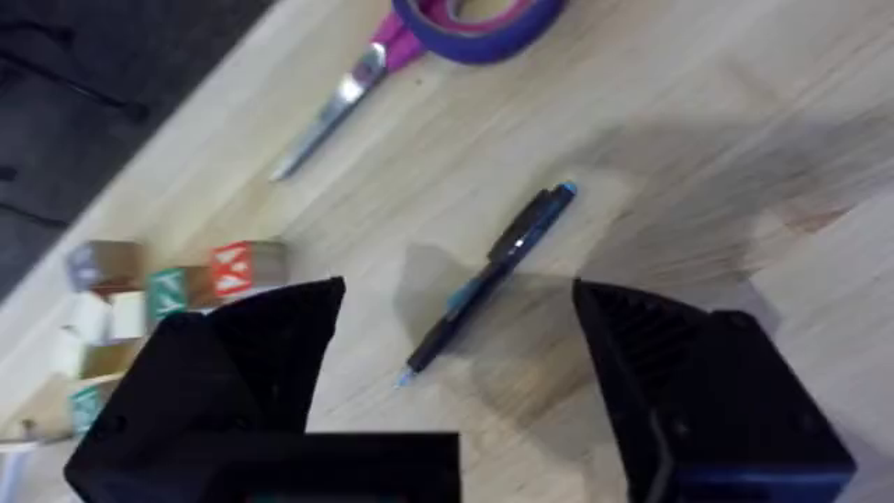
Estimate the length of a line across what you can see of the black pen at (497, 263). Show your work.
Actual size ≈ 14.7 cm
Opposite edges: (396, 385), (566, 182)
Apparent size = √((566 − 396)² + (385 − 182)²) = 265 px
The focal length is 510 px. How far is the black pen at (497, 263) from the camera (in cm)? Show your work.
Distance = focal length × actual size / apparent size = 510 × 14.7 / 265 = 28.3 cm
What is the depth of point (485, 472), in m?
0.271
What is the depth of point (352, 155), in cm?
31.7
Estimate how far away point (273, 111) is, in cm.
34.3
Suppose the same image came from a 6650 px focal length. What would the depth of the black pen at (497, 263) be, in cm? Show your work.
Distance = focal length × actual size / apparent size = 6650 × 14.7 / 265 = 368.9 cm
